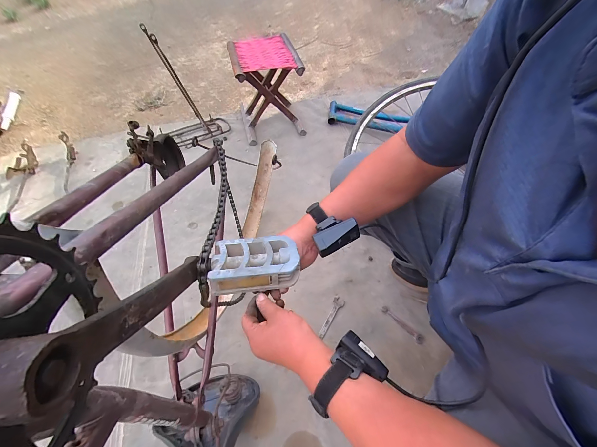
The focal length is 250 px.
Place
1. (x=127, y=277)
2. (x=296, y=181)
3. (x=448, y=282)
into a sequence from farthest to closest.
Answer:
(x=296, y=181), (x=127, y=277), (x=448, y=282)

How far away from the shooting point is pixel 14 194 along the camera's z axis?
91.4 centimetres

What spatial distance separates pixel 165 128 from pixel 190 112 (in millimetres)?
198

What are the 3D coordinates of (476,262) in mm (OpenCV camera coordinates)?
(168, 37, 237)

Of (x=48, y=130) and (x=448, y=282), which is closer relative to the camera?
(x=448, y=282)

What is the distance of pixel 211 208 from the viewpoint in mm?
897

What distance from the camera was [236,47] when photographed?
3.001 ft

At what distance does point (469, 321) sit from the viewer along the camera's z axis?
10.10 inches

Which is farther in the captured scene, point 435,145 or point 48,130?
point 48,130

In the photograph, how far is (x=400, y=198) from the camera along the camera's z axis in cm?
38.7

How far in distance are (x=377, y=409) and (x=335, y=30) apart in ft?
6.23

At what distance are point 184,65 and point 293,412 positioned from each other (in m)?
1.82

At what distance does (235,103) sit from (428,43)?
1.12m

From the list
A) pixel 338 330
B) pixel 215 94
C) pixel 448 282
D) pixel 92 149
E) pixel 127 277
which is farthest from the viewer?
pixel 215 94

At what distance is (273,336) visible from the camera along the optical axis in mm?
332

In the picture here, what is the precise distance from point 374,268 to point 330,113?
71.1cm

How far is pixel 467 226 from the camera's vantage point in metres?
0.25

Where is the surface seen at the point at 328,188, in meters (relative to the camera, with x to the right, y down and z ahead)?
(0.110, -0.130, 0.936)

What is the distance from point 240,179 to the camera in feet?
3.11

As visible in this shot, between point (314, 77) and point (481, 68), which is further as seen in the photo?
point (314, 77)

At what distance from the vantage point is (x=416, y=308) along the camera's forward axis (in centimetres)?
68.0

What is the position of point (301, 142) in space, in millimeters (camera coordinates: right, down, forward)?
(15, -351, 1086)

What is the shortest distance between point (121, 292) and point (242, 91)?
3.659ft
